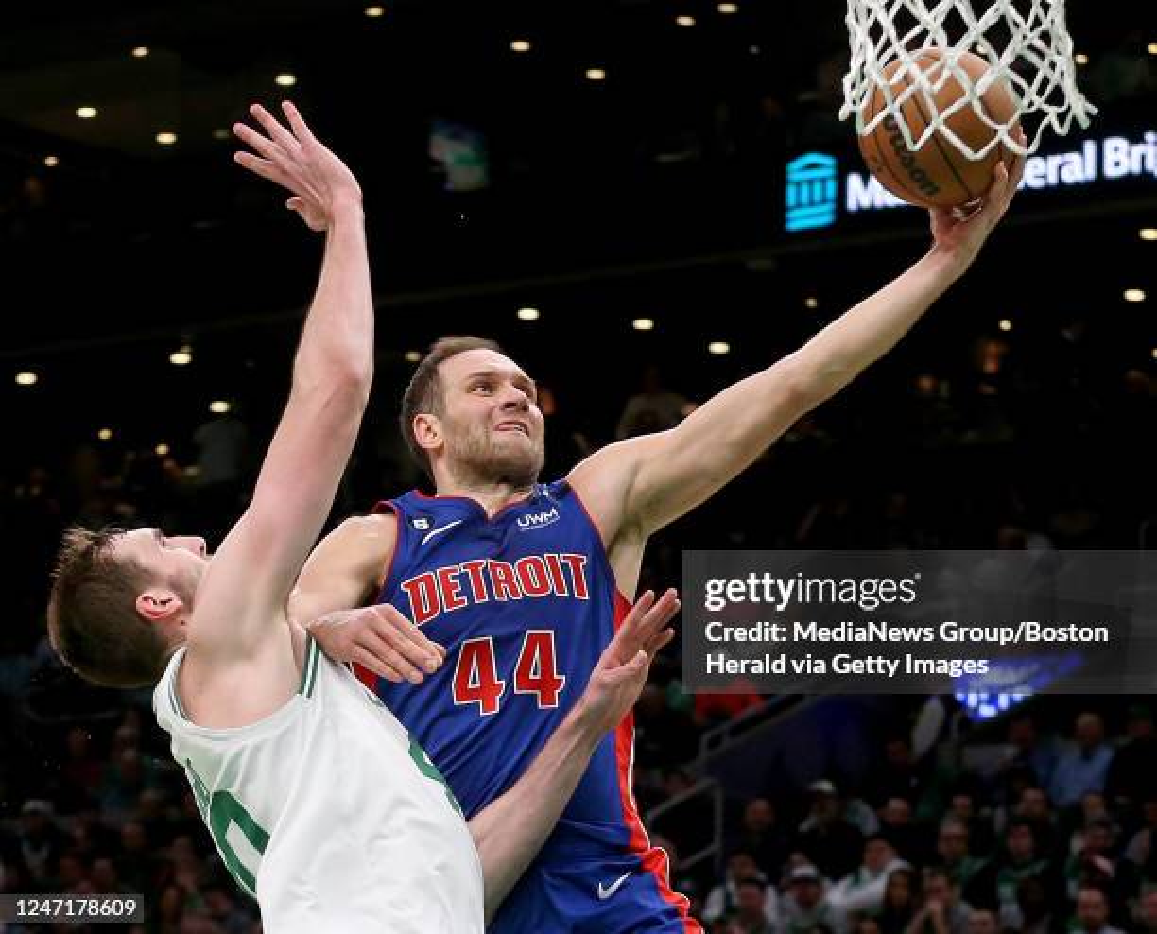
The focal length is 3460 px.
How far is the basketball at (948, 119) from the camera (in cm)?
649.0
